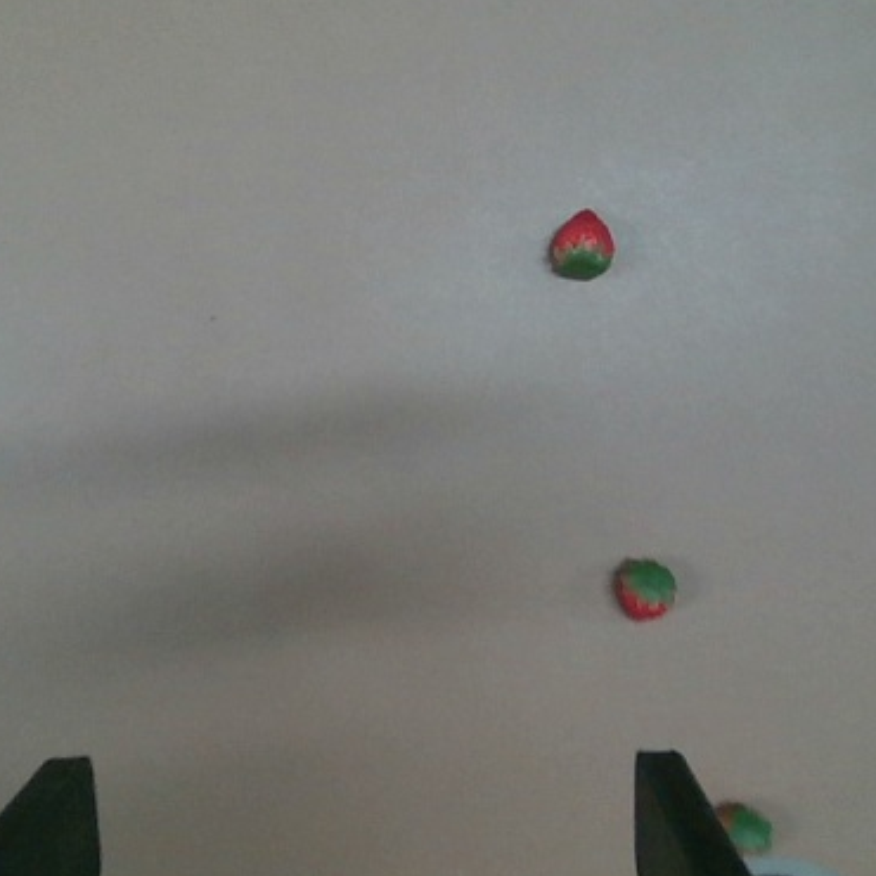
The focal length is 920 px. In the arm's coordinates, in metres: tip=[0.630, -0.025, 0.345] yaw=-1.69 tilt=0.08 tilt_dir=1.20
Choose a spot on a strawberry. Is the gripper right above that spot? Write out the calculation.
Strawberry: at (581, 254)
Where the gripper would land: (449, 481)
Offset right in the image ~ 0.071 m
Offset up in the image ~ 0.123 m
Image right, in the arm's axes = (cos(yaw), sin(yaw)) = (cos(-1.69), sin(-1.69)) = (-0.119, -0.993)
Image up, in the arm's axes = (-sin(yaw), cos(yaw)) = (0.993, -0.119)
Move = offset right * image right + offset up * image up = 0.071 * (-0.119, -0.993) + 0.123 * (0.993, -0.119) = (0.114, -0.085) m
Target = tip + move = (0.630, -0.025) + (0.114, -0.085) = (0.744, -0.110) m
Length of the move = sqrt(0.114**2 + (-0.085)**2) = 0.142 m
Lined up (within 0.02 m)? 0.142 >= 0.02, so no
